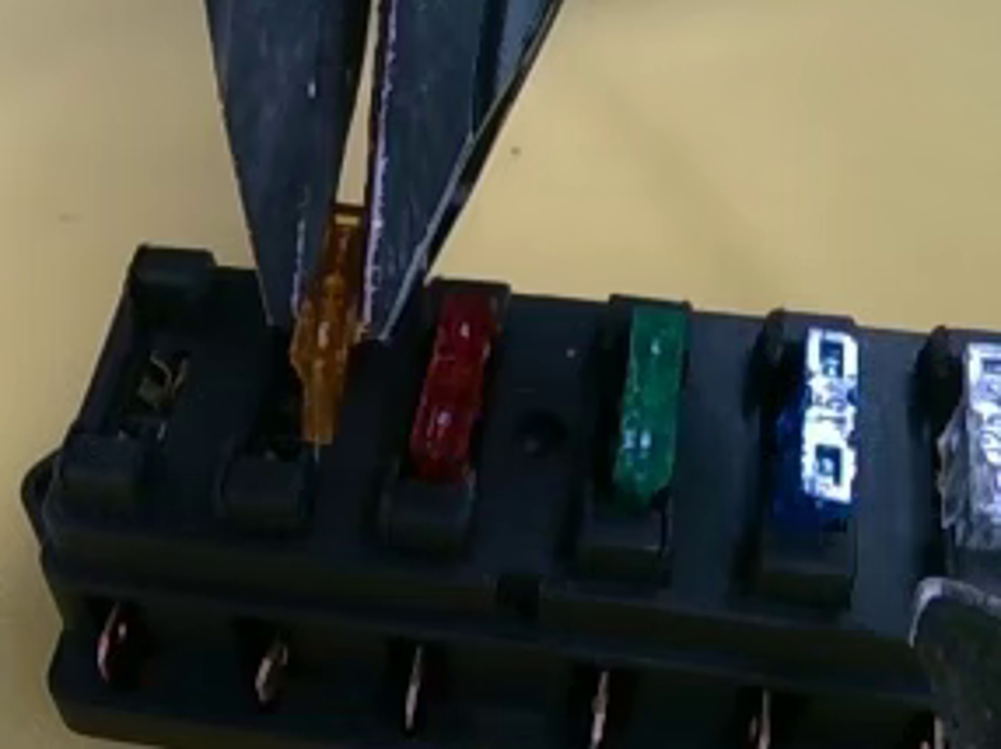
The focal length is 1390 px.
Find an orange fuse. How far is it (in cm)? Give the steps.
Pixel: (327, 334)
Edge pixels: (318, 446), (334, 205)
Apparent size = √((334 − 318)² + (446 − 205)²) = 242 px
Physical size ≈ 2.2 cm
Distance from the camera = focal length × physical size ÷ apparent size = 1390 × 2.2 ÷ 242 = 12.6 cm
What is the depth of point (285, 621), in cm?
12.9
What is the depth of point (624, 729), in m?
0.132
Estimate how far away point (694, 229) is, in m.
0.180
